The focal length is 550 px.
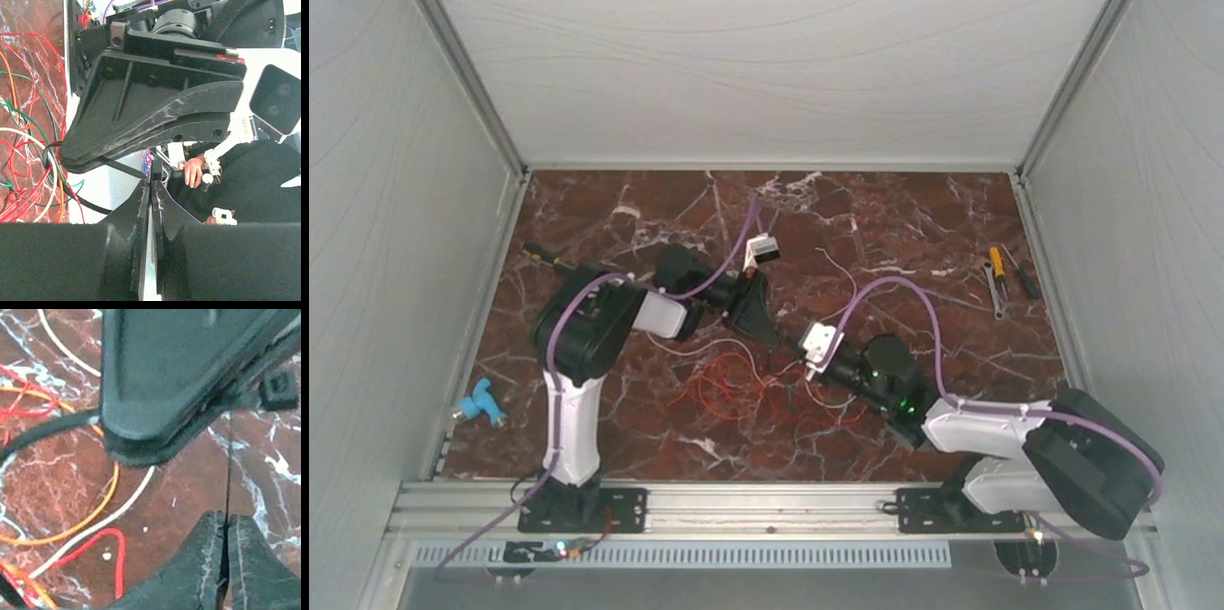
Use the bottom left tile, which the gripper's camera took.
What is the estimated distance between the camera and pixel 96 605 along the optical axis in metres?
0.086

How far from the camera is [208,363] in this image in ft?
0.377

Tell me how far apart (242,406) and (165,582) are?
4.4 cm

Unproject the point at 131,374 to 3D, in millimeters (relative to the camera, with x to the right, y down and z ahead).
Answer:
(-4, -17, 114)

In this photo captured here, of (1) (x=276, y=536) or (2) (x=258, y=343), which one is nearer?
(2) (x=258, y=343)

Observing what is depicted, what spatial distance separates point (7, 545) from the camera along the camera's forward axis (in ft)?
0.875

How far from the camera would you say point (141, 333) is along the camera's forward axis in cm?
11.9

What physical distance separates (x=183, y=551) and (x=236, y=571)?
0.075ft

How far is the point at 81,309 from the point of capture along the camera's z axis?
0.356 m

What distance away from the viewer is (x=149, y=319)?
0.120 metres

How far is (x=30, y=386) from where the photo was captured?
0.317 meters

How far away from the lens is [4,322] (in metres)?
0.337

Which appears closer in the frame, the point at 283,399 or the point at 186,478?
the point at 283,399

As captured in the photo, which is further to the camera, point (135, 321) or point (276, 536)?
point (276, 536)

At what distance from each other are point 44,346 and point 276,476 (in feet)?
0.515

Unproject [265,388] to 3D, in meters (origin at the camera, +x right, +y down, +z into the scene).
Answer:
(0.024, -0.015, 0.114)

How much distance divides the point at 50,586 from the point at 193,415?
0.558 ft

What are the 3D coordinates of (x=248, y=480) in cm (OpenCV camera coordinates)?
(5.7, 1.2, 31.8)

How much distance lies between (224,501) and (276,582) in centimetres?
21.7

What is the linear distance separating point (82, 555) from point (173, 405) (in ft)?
0.574

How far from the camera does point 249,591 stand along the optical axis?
0.289 ft
